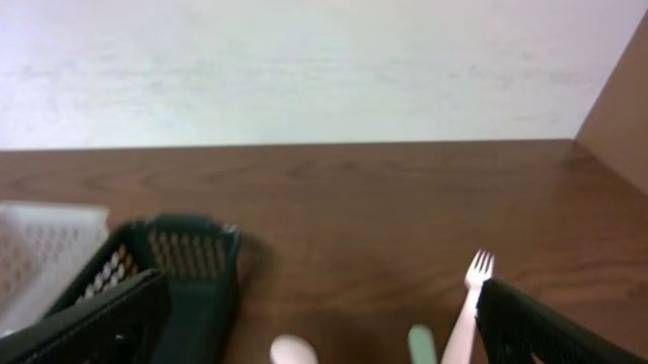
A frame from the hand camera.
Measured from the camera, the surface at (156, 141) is 59.5 cm away.
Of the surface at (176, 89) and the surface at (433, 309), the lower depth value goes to the surface at (433, 309).
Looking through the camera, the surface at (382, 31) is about 48.9 cm away.
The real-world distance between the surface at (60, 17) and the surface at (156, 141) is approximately 22.0 cm.
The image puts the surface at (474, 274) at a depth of 38.0 cm.
